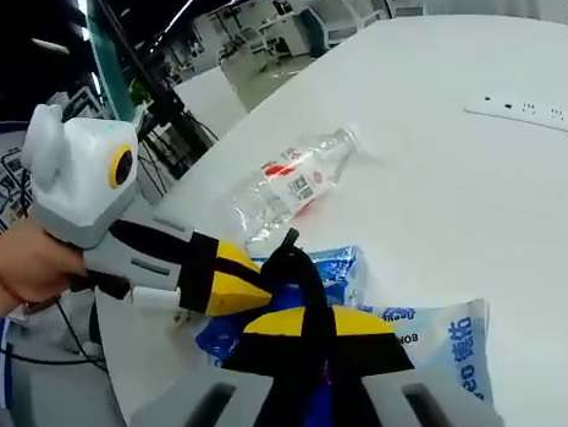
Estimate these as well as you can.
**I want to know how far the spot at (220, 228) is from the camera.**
330mm, roughly.

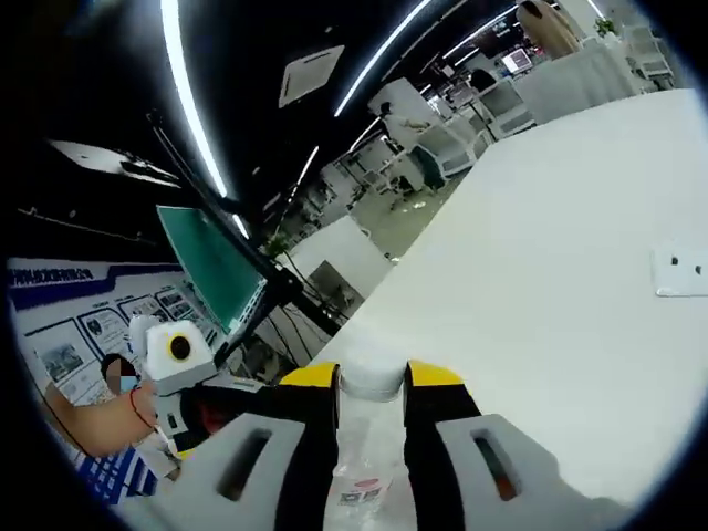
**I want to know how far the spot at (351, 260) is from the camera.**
1890mm, roughly.

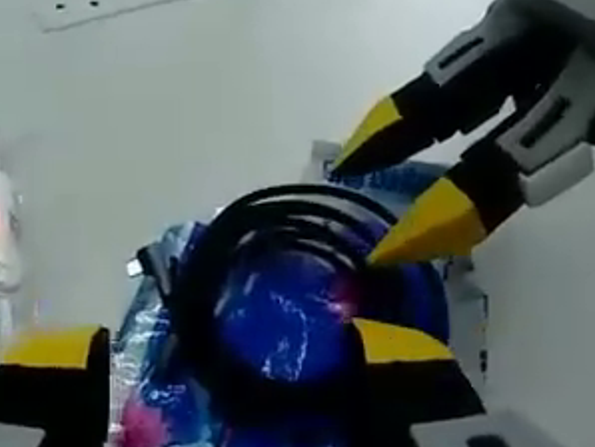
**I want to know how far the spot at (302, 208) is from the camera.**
190mm, roughly.

